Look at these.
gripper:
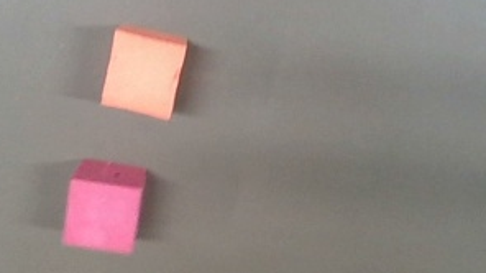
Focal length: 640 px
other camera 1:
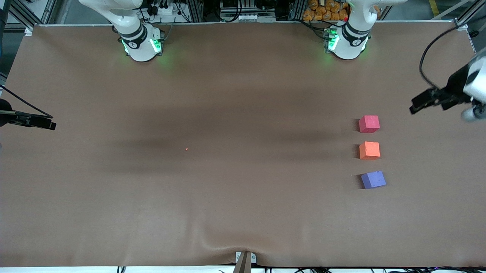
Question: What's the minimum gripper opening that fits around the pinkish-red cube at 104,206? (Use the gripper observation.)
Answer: 0.064 meters

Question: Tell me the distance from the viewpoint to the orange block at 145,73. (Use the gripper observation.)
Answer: 0.528 meters

